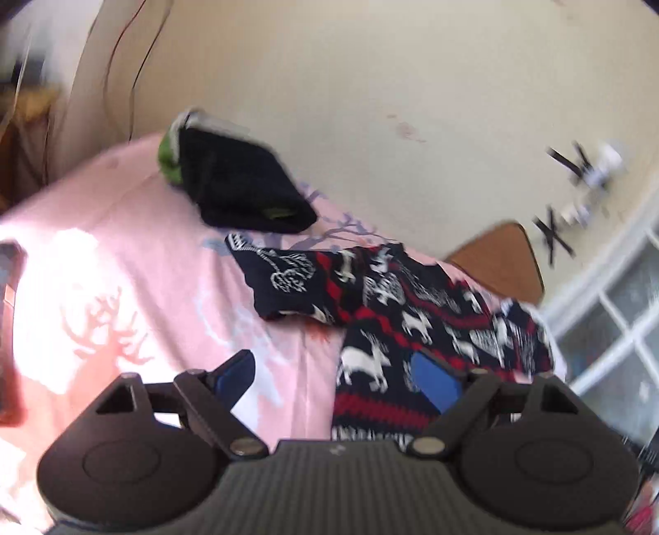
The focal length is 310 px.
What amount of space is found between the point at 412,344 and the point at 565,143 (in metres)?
0.612

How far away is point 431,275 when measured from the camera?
584 millimetres

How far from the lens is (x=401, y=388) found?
0.321 m

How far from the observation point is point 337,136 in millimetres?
523

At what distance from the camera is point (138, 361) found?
0.617 feet

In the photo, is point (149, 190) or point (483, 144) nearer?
point (149, 190)

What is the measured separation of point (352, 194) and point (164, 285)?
435mm

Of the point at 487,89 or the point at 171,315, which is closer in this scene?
the point at 171,315

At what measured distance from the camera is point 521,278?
2.445 feet

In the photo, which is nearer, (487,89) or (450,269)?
(487,89)

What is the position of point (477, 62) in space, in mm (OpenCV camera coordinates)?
(266, -420, 425)

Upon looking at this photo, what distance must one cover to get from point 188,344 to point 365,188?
47.2 centimetres

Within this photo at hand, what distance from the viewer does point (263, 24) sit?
0.382m

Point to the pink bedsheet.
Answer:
[136,264]

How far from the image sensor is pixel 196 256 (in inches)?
11.75

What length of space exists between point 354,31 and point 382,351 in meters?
0.523

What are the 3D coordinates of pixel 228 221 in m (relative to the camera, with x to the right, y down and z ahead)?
(-0.131, -0.075, 0.348)

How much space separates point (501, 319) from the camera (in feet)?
2.055
